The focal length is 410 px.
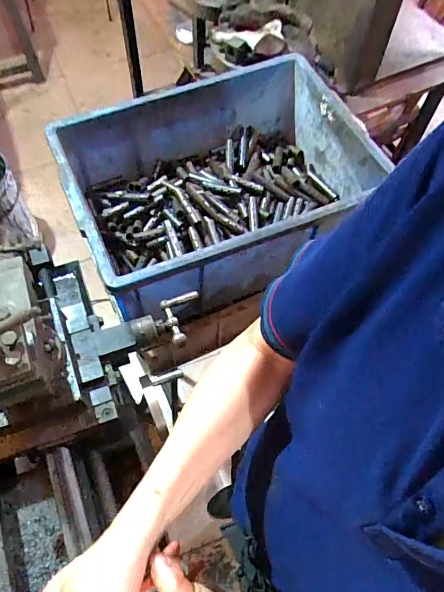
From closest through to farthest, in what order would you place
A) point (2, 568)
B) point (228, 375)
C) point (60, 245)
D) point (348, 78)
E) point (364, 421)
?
1. point (364, 421)
2. point (228, 375)
3. point (2, 568)
4. point (348, 78)
5. point (60, 245)

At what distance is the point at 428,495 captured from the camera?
0.192 metres

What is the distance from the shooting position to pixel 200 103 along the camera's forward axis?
0.845 metres

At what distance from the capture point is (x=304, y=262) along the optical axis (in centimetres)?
35.1

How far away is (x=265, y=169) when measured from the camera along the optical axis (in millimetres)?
863

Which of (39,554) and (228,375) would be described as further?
(39,554)

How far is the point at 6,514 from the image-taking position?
463mm

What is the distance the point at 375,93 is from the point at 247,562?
1.117 meters

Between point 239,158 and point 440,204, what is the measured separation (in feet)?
2.326

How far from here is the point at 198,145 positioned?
90.9 centimetres

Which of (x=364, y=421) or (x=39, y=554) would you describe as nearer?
(x=364, y=421)

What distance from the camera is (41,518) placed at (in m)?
0.453

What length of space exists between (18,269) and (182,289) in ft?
0.841

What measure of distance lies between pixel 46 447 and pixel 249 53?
0.880m

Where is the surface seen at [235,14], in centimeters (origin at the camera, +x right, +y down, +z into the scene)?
(2.3, -56.5, 99.8)

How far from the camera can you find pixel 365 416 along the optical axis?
24.0 cm

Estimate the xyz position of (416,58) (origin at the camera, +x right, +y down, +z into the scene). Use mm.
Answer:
(495, -584, 1227)

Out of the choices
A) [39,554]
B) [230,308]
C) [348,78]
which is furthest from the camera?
[348,78]

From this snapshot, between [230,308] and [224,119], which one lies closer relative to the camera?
[230,308]

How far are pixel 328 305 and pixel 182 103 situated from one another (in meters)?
0.622

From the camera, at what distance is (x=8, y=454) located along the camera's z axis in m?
0.443

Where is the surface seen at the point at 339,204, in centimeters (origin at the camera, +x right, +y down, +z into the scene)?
(17.3, -12.6, 66.2)

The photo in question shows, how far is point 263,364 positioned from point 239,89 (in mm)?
668
